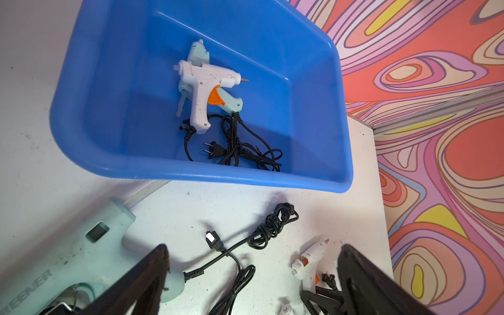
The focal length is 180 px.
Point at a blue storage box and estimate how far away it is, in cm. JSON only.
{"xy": [281, 113], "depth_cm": 43.1}
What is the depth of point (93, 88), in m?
0.144
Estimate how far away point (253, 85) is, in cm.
39.9
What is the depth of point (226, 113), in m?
0.345
